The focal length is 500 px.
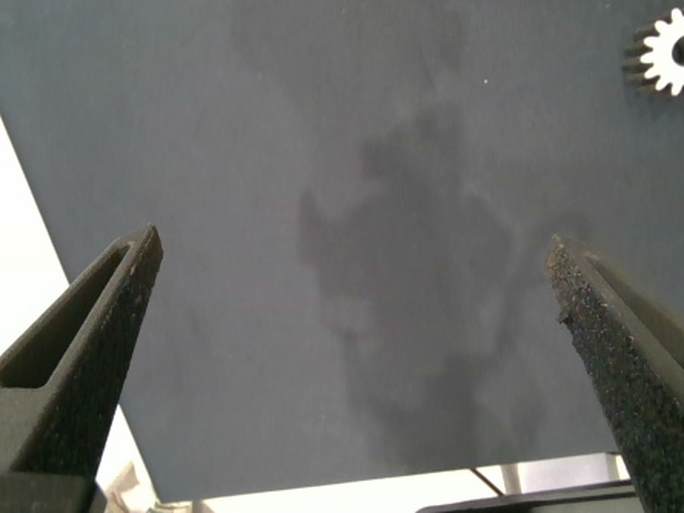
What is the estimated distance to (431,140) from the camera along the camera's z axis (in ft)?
0.999

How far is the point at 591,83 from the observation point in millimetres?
286

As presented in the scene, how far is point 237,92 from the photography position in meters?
0.310

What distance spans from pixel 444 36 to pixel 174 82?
16.8 cm

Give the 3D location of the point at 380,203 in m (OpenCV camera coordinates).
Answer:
(0.024, -0.034, 0.319)

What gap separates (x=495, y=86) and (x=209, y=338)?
0.252m

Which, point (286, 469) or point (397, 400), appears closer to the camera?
point (397, 400)

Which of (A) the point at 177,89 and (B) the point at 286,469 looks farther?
(B) the point at 286,469

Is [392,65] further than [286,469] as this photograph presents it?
No

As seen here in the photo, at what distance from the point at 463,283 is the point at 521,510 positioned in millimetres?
191

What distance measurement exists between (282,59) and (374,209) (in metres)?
0.108

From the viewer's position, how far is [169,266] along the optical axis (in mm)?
347

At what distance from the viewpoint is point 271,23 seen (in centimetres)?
29.7

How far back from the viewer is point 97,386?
85 millimetres

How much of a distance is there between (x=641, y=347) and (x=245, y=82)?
10.85 inches

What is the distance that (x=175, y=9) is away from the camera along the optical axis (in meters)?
0.301

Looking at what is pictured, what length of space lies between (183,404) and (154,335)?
0.196ft

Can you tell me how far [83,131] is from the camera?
12.90 inches

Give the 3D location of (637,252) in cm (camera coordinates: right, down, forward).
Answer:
(17.6, -0.2, 30.8)

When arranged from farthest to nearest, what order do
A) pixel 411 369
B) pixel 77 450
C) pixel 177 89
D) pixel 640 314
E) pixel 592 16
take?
pixel 411 369 > pixel 177 89 > pixel 592 16 > pixel 640 314 > pixel 77 450

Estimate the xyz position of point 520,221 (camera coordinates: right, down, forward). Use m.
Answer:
(0.108, -0.021, 0.311)

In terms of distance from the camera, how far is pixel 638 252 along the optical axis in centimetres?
30.8

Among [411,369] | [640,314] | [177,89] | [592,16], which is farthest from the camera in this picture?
[411,369]
